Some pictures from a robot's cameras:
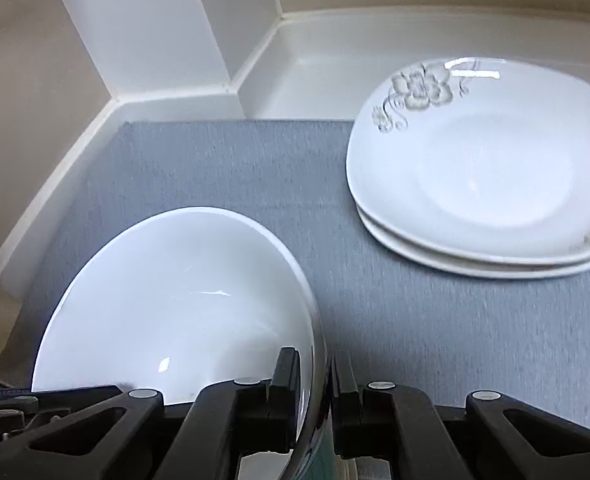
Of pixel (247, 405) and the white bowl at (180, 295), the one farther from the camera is the white bowl at (180, 295).
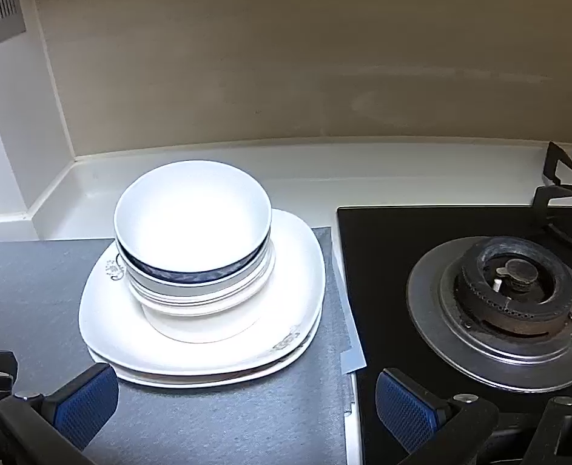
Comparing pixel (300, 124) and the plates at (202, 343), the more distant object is pixel (300, 124).
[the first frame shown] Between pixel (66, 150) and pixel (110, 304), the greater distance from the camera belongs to pixel (66, 150).
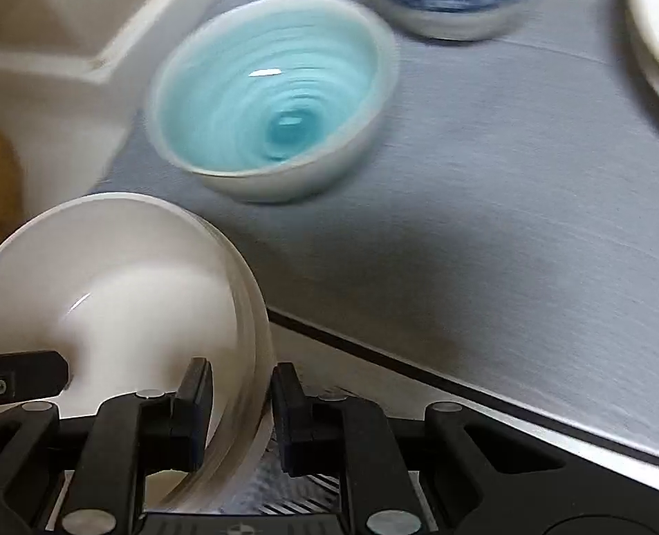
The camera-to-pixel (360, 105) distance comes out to 26.7 centimetres.
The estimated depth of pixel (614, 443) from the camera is 18.7 centimetres.
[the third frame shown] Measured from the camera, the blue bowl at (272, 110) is 28.7 centimetres away.
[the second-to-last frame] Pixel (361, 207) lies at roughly 53.9 centimetres from the camera.
